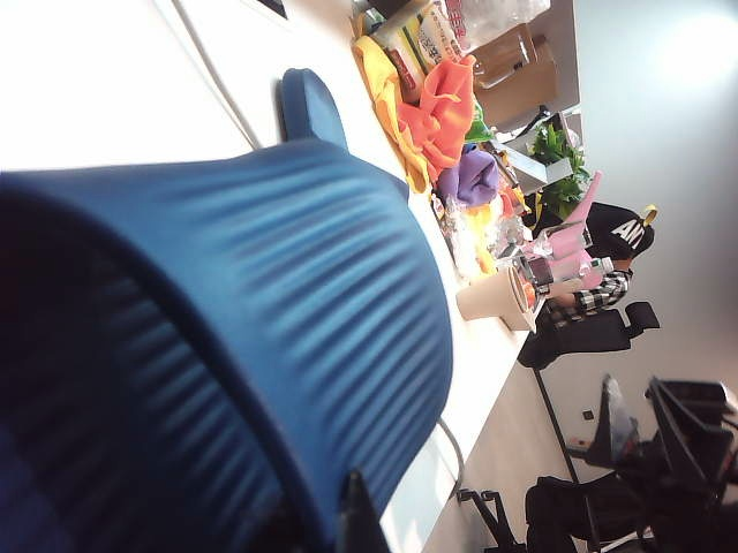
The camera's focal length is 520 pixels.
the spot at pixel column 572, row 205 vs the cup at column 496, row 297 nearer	cup at column 496, row 297
